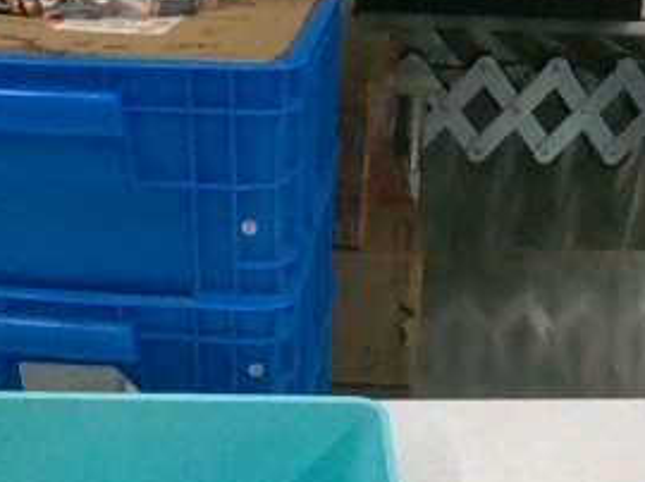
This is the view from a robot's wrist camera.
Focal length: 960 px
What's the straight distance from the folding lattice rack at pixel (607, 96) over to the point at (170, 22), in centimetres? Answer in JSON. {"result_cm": 95.5}
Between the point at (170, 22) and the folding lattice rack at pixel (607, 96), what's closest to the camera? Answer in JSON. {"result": "point at (170, 22)"}
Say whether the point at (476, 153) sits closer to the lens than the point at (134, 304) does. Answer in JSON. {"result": false}
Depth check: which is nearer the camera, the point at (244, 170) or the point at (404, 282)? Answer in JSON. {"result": "point at (244, 170)"}
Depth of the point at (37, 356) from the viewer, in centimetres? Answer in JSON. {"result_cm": 67.6}
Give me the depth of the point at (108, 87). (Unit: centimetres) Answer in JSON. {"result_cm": 60.7}
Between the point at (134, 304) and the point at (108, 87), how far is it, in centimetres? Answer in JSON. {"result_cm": 14.5}
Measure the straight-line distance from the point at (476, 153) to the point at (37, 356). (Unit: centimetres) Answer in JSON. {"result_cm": 102.8}
